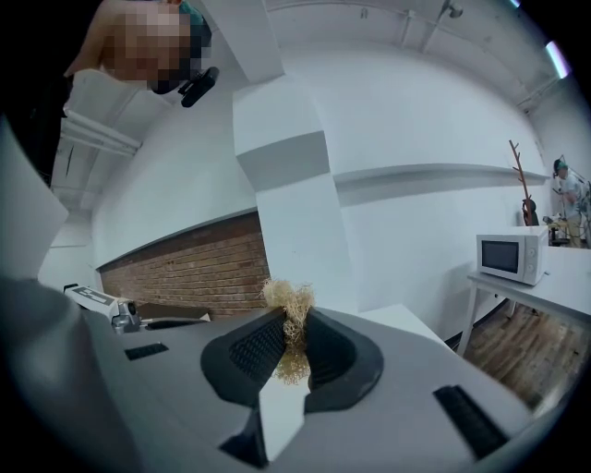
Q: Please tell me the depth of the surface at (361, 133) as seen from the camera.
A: 63.3 centimetres
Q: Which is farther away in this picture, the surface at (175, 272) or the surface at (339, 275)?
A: the surface at (175, 272)
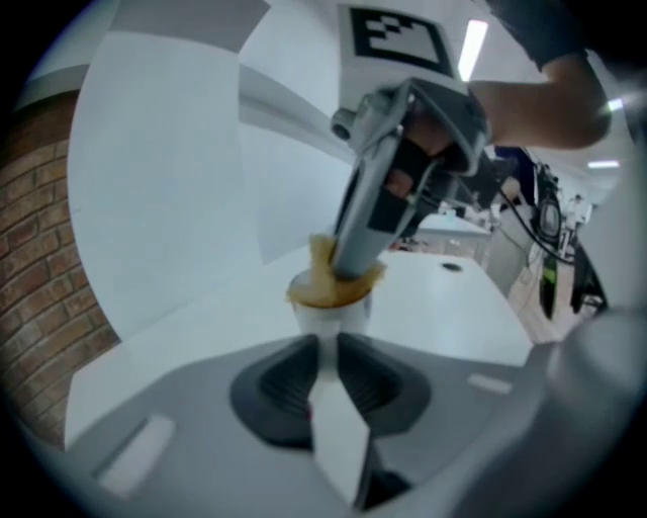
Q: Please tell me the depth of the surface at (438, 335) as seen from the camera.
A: 15.9 centimetres
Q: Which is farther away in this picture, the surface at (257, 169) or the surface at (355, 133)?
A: the surface at (257, 169)
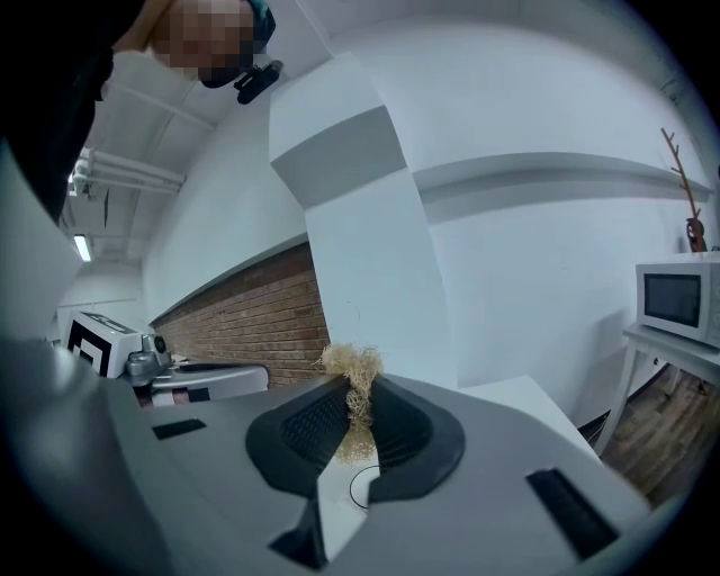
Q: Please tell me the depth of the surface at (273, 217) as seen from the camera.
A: 71.2 centimetres
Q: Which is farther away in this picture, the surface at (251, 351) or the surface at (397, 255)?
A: the surface at (251, 351)
